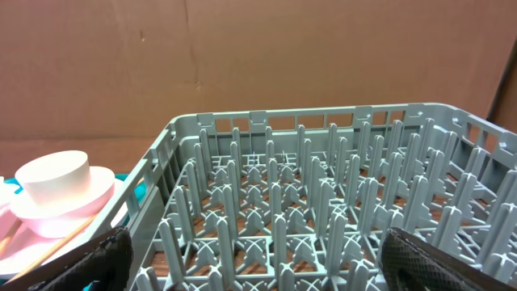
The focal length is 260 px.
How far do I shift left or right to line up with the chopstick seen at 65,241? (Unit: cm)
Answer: left by 22.3
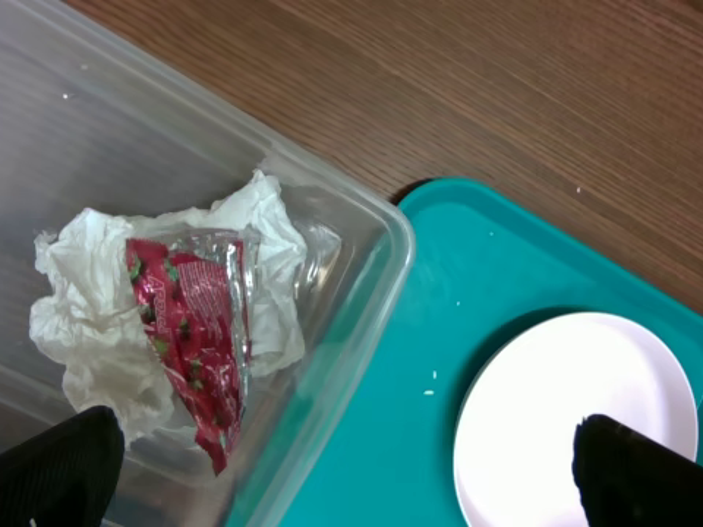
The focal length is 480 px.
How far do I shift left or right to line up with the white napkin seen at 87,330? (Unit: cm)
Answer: left by 13.7
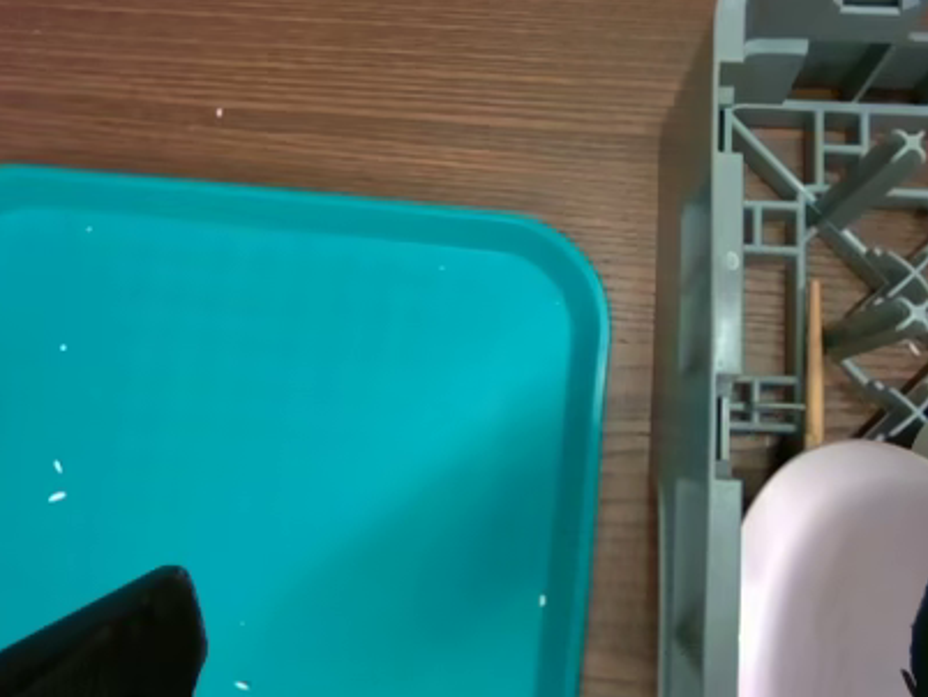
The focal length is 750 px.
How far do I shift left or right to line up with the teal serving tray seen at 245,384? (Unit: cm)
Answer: left by 13.2
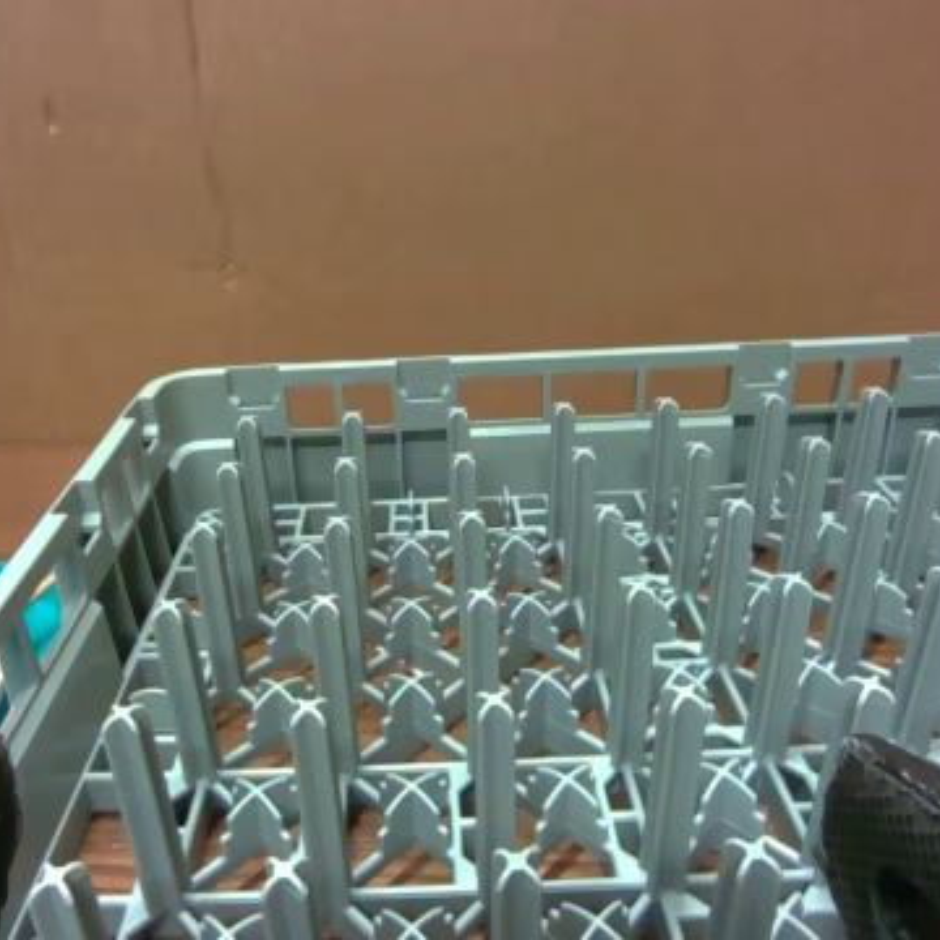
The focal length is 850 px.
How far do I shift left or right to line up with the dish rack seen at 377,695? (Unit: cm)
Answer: left by 1.9
